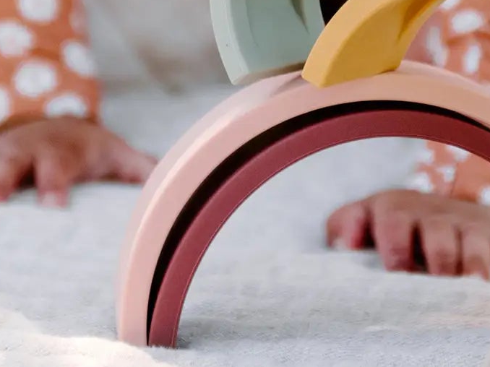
The image puts the dark red arch at (342,132) at a depth of 0.748 metres.
The vector from the dark red arch at (342,132) to the silicone rainbow stacker at (445,105) has a length of 0.032 metres.
